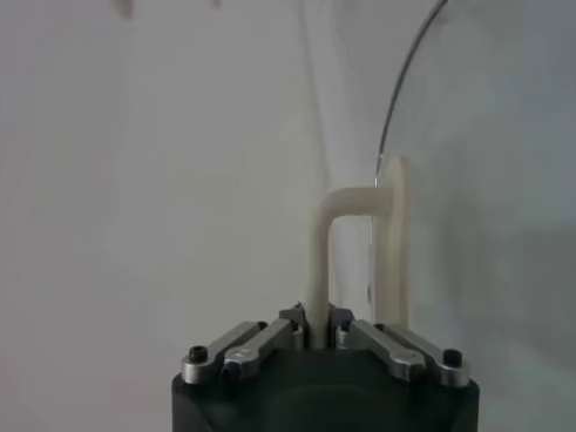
Q: What's the distance to pixel [133, 35] from the camera position? [centimeters]
A: 56.7
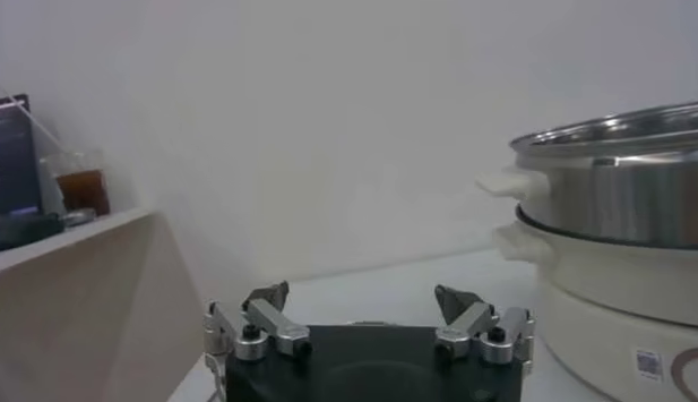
Q: What's the distance to pixel [60, 174] from the camera position? [centimeters]
A: 67.6
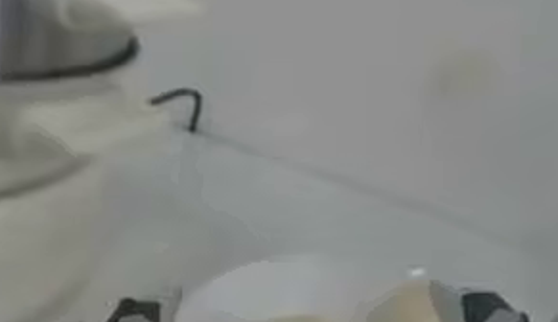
Q: What's the distance to pixel [409, 142] from the camera position? [centimeters]
A: 62.8
